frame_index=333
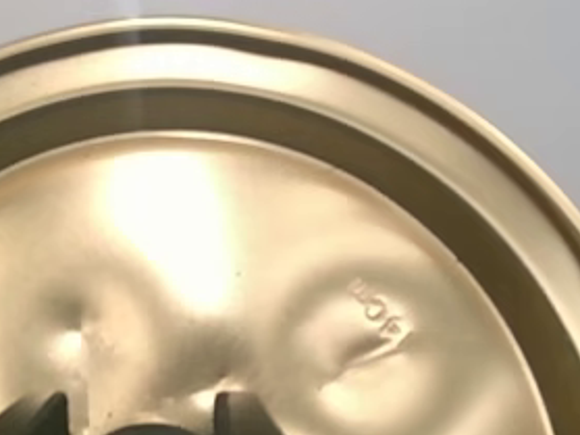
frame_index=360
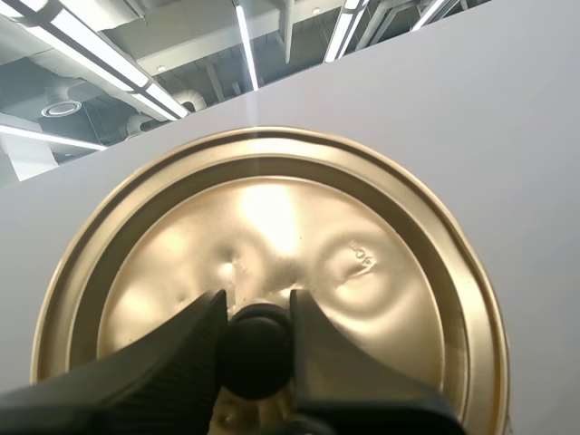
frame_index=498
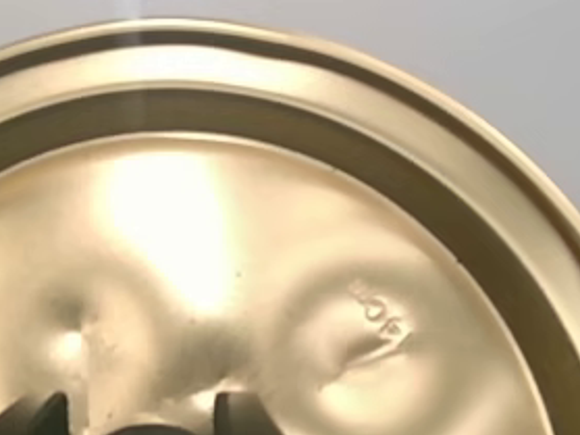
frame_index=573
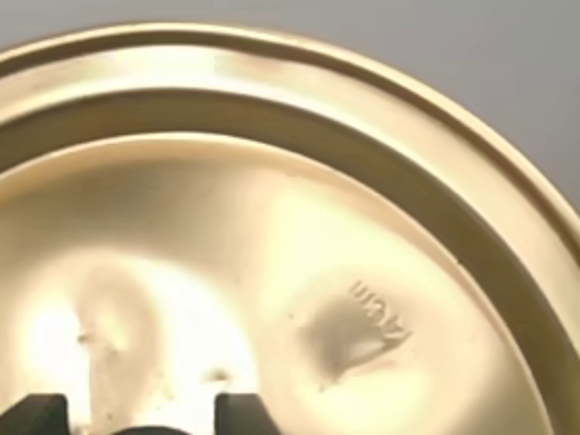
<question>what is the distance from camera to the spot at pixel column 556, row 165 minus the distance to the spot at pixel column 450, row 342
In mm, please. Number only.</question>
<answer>336</answer>
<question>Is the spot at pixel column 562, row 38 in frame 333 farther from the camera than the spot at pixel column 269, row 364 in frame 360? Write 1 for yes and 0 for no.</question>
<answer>1</answer>
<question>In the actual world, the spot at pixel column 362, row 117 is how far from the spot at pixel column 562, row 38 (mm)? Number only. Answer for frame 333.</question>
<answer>248</answer>
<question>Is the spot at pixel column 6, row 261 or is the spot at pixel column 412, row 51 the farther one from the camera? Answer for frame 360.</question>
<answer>spot at pixel column 412, row 51</answer>
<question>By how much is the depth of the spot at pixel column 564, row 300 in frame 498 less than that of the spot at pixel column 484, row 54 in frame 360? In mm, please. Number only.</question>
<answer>240</answer>
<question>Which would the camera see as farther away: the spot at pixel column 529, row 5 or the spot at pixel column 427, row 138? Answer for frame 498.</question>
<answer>spot at pixel column 529, row 5</answer>
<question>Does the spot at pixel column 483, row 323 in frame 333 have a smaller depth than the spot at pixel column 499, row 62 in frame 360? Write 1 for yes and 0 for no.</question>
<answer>1</answer>
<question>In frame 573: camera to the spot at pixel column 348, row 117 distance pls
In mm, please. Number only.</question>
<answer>142</answer>
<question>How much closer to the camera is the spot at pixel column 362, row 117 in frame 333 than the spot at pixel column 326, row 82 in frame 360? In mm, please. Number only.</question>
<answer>224</answer>
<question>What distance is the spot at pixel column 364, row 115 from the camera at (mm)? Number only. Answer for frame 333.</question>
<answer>145</answer>
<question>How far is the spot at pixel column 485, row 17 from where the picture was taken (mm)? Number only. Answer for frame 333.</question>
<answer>362</answer>
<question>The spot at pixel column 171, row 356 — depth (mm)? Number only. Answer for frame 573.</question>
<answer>136</answer>
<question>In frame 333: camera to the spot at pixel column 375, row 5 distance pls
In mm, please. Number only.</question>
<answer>361</answer>
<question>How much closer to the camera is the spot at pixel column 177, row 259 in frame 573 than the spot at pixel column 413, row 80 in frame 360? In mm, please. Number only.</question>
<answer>227</answer>
